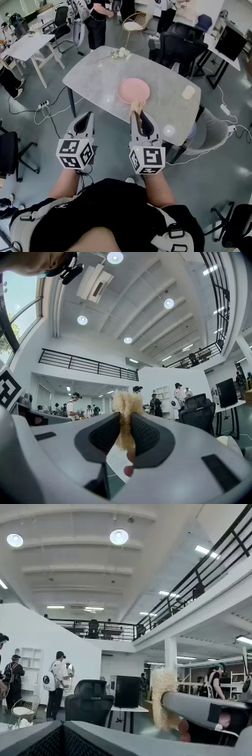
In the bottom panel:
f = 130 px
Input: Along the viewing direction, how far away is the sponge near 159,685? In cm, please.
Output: The depth is 18.5cm.
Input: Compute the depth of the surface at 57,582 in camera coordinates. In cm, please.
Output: Roughly 587.9cm.
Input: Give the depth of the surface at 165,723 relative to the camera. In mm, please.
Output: The depth is 170mm.
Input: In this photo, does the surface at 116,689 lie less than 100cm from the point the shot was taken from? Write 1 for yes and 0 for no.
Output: 0
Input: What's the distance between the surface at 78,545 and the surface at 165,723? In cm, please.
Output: About 587.7cm, straight-line.
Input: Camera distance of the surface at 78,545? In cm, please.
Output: Approximately 467.3cm.
